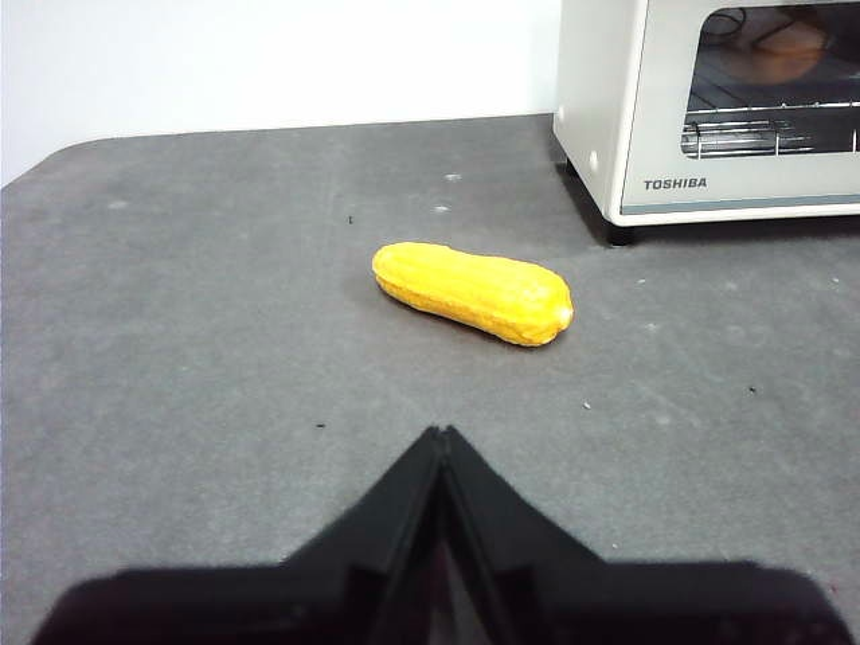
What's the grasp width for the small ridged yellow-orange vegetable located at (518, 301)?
It's about 4.0 centimeters across.
